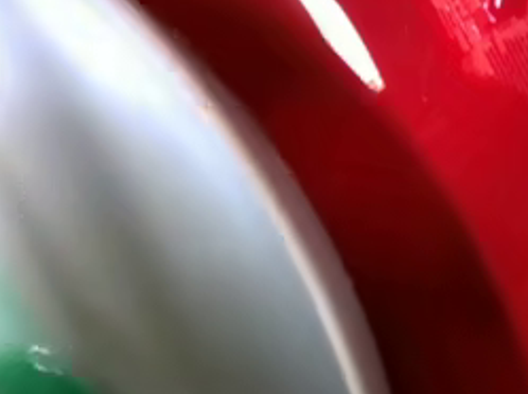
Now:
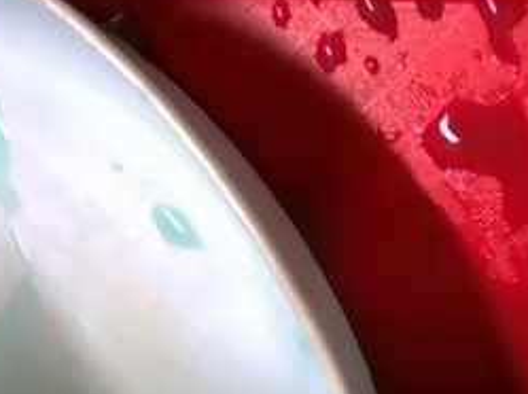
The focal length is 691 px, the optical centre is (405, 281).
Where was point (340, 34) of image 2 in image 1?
out of view
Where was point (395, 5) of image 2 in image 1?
out of view
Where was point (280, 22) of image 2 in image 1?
out of view
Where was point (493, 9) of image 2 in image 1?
out of view
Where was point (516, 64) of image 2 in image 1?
out of view
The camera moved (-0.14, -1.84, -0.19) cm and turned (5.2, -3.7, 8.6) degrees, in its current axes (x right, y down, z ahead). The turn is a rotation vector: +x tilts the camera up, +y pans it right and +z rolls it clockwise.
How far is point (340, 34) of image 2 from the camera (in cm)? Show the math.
Same point in image 1: out of view, so can't triangulate
Depth by eye ≈ 8.7 cm
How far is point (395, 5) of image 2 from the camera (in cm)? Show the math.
Same point in image 1: out of view, so can't triangulate
Depth by eye ≈ 8.3 cm
